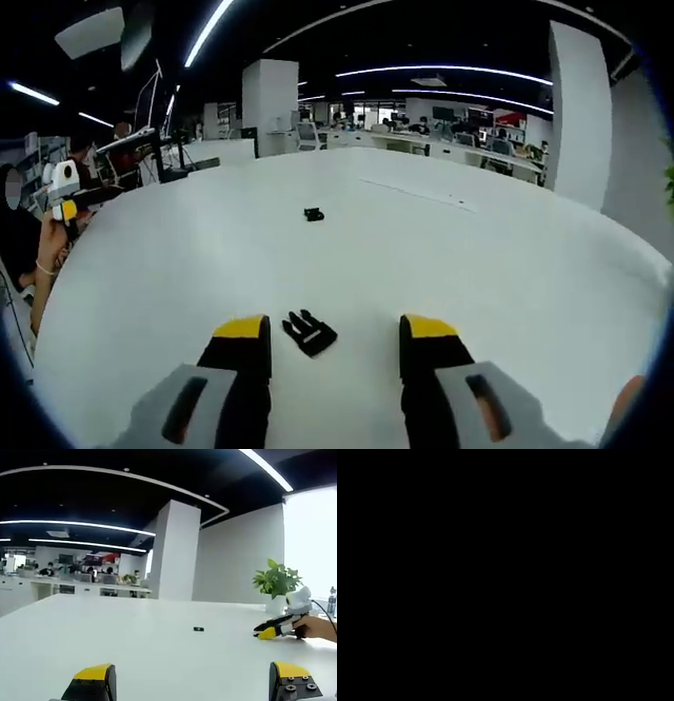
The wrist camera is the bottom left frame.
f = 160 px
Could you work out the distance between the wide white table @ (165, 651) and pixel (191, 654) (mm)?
51

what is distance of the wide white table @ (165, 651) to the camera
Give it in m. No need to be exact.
0.29

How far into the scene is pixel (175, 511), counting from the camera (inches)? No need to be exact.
121

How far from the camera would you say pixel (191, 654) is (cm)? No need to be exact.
28

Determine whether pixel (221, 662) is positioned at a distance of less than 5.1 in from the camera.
No.

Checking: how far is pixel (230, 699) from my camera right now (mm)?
141

